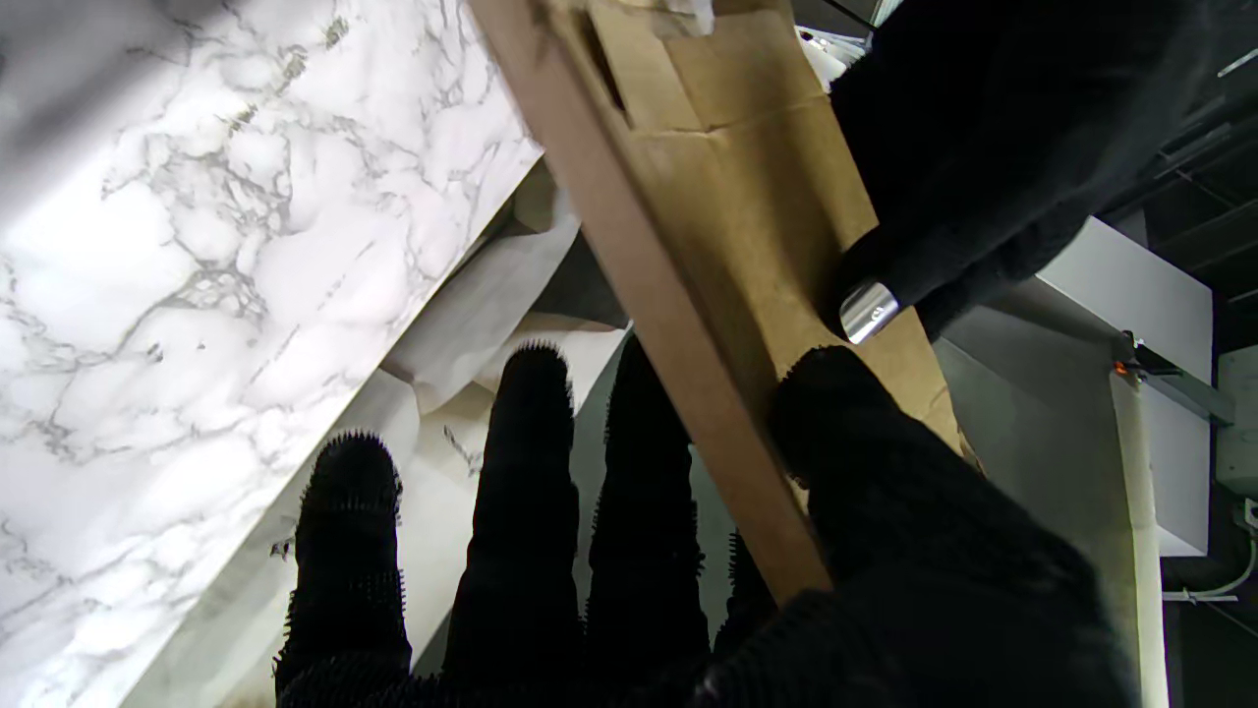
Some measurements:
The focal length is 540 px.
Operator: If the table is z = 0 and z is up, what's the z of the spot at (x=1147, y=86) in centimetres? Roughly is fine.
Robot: 24 cm
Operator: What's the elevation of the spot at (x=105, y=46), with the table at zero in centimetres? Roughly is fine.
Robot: 0 cm
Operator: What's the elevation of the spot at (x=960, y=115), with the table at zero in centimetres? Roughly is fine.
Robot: 21 cm
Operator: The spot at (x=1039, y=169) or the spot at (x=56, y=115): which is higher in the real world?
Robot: The spot at (x=1039, y=169)
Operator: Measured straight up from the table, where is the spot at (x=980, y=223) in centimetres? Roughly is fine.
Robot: 23 cm
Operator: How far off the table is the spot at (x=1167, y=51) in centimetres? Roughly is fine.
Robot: 24 cm
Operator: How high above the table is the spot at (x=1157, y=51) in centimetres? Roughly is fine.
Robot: 23 cm
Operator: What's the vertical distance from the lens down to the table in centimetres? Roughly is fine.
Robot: 16 cm
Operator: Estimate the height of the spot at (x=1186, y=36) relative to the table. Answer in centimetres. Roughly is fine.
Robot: 24 cm
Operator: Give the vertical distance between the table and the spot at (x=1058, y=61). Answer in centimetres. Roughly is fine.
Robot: 22 cm
